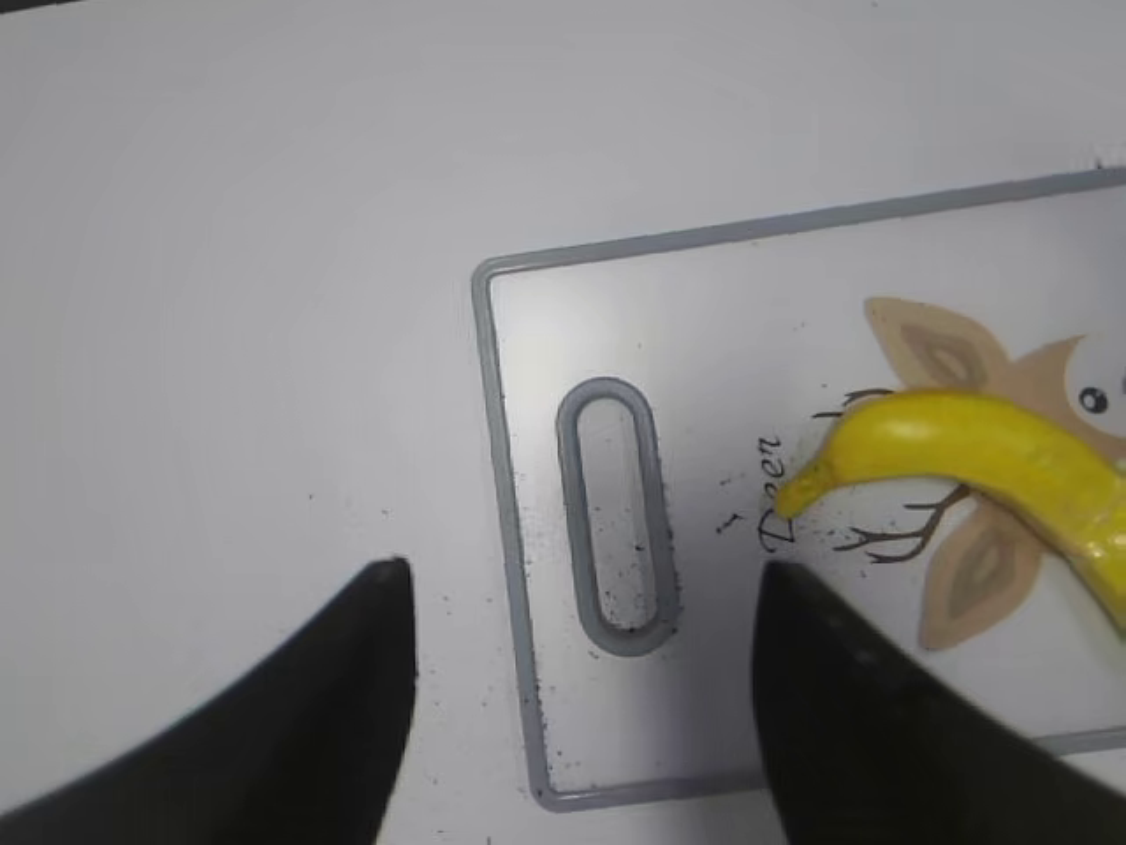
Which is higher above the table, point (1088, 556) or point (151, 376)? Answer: Point (1088, 556).
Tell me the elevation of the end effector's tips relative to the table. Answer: Approximately 0.24 m.
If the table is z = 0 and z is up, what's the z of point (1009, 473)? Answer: Approximately 0.03 m.
